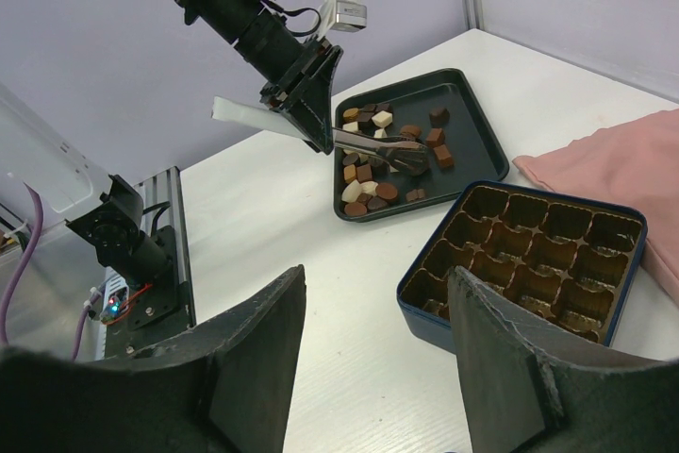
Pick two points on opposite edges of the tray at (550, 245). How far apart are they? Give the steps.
Actual size ≈ 18.6 cm
Opposite edges: (417, 256), (626, 295)
Apparent size = sqrt((626 - 417)^2 + (295 - 256)^2) = 213 px
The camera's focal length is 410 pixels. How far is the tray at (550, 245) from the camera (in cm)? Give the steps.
Distance = focal length * actual size / apparent size = 410 * 18.6 / 213 = 35.8 cm
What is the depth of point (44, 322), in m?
0.60
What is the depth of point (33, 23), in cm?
62.8
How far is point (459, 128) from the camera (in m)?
0.64
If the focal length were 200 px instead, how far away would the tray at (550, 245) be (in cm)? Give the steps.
Distance = focal length * actual size / apparent size = 200 * 18.6 / 213 = 17.5 cm
